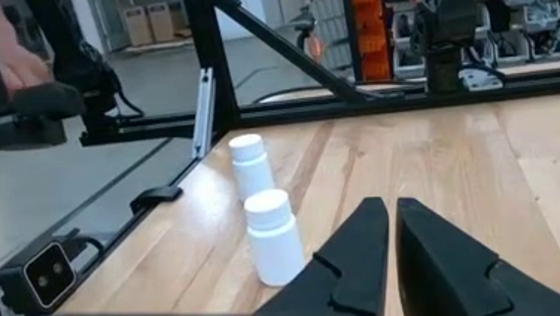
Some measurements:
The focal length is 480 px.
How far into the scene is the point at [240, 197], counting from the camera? That's 57.5 cm.
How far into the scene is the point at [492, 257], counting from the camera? That's 7.2 cm.
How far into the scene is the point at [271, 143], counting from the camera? That's 72.7 cm.
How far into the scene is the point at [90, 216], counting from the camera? That's 260.4 cm.
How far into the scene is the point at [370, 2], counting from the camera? That's 251.6 cm.
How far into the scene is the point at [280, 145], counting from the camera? That's 71.8 cm.
